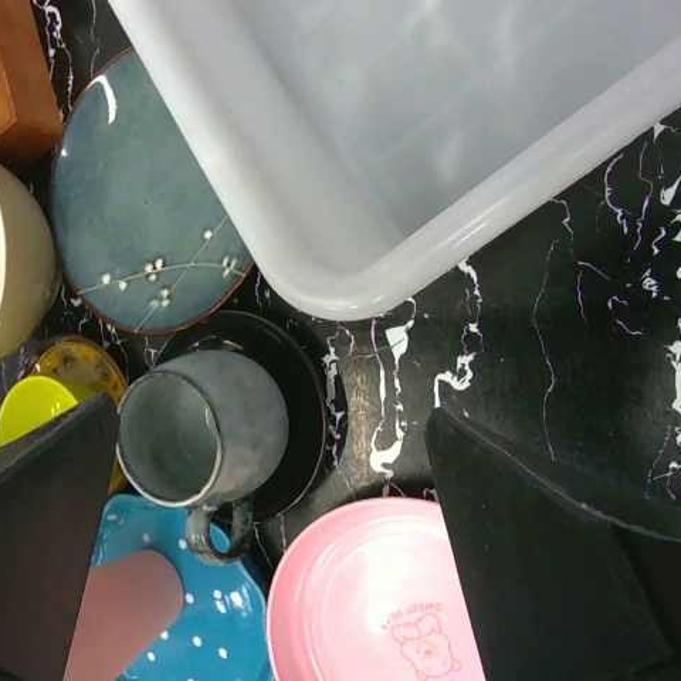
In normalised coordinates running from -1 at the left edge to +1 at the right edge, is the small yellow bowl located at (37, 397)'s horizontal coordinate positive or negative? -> Negative.
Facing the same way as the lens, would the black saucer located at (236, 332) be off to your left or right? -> Left.
